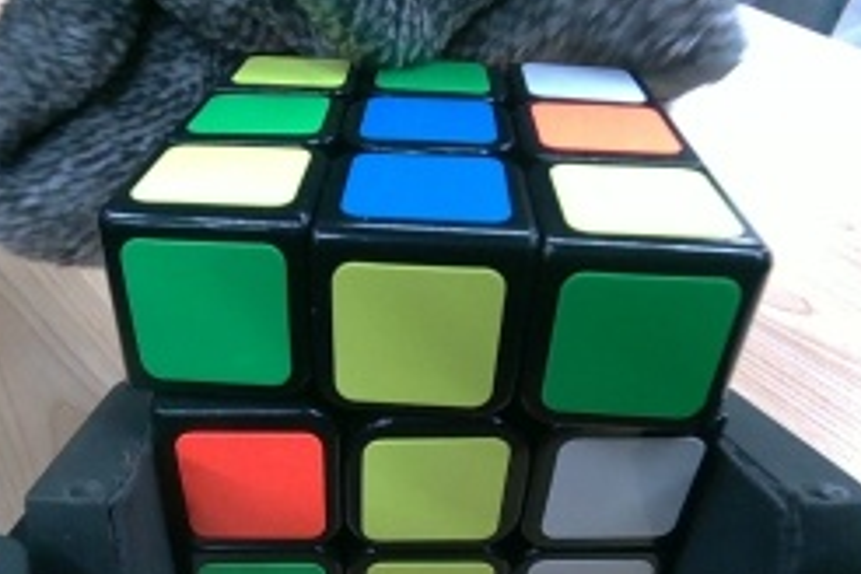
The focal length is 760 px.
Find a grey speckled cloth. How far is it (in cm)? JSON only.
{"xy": [124, 29], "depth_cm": 11.9}
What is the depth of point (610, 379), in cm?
6.9
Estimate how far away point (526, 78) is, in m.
0.096
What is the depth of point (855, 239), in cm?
29.1
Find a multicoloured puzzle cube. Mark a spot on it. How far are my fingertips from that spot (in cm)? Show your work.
Where the fingertips would meet: at (411, 414), depth ~ 11.2 cm
Multicoloured puzzle cube: at (439, 257), depth ~ 6.4 cm
Ahead = object depth - fingertip depth = 6.4 - 11.2 = -4.8 cm
Right of the fingertips ~ -0.1 cm
Down from the fingertips ~ -1.6 cm
Straight-line distance = sqrt(ahead**2 + right**2 + down**2) = sqrt((-4.8)**2 + (-0.1)**2 + (-1.6)**2) = 5.1 cm
